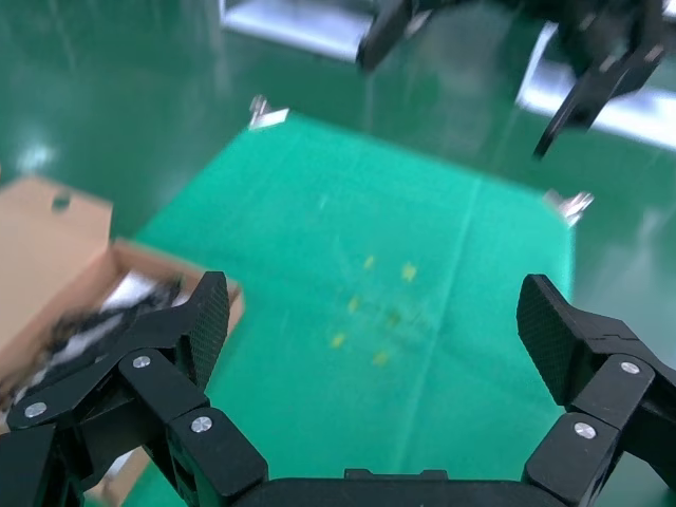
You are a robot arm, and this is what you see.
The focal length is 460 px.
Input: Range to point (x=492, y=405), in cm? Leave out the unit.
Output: 50.5
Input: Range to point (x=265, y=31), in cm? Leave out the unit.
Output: 273.2
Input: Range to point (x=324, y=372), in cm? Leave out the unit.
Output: 51.5
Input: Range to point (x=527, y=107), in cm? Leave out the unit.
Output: 239.9
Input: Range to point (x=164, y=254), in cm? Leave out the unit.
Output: 61.2
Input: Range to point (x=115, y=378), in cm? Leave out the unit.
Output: 10.8
